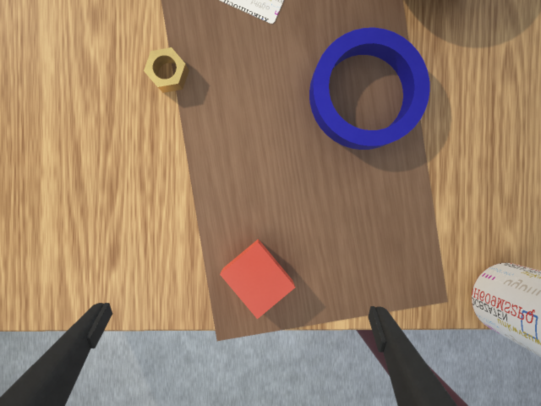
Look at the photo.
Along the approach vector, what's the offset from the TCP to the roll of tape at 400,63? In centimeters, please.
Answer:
24.3 centimeters
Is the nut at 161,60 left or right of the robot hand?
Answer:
left
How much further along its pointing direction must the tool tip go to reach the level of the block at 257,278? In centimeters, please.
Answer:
13.4 centimeters
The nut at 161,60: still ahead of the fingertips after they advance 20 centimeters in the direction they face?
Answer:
yes
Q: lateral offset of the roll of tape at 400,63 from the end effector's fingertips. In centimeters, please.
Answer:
12.8 centimeters to the right
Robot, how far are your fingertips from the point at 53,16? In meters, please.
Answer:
0.340 meters
